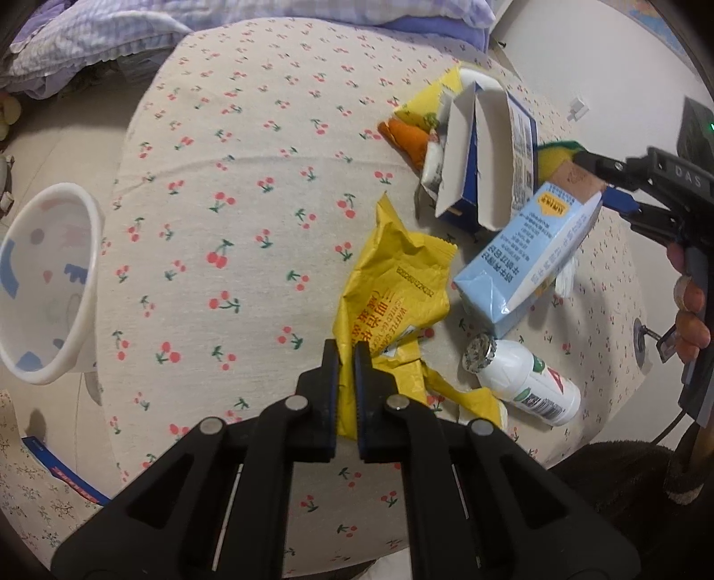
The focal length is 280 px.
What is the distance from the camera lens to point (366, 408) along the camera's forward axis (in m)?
0.072

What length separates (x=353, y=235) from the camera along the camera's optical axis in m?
0.171

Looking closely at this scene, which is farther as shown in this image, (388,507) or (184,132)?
(184,132)

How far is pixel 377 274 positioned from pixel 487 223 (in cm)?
8.7

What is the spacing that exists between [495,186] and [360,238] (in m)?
0.094

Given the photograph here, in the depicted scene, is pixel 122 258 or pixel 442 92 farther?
pixel 442 92

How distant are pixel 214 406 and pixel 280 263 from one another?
3.54 inches

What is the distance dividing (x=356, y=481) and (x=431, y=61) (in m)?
0.457

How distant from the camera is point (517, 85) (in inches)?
13.09

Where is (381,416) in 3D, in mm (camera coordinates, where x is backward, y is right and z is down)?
(-69, 10, 37)

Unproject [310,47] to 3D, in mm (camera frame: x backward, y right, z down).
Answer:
(-233, -42, -273)

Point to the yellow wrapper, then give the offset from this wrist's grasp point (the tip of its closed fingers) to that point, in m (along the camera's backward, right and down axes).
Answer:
(392, 286), offset (0.004, 0.022, -0.033)

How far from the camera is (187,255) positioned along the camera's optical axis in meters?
0.145

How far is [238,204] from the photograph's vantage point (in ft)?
0.526

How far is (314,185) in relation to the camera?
17.5cm

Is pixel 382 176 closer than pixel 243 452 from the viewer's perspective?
No

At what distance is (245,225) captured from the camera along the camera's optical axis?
0.157 metres

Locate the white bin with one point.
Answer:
[48, 290]

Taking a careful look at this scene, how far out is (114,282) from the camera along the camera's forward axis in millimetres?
135
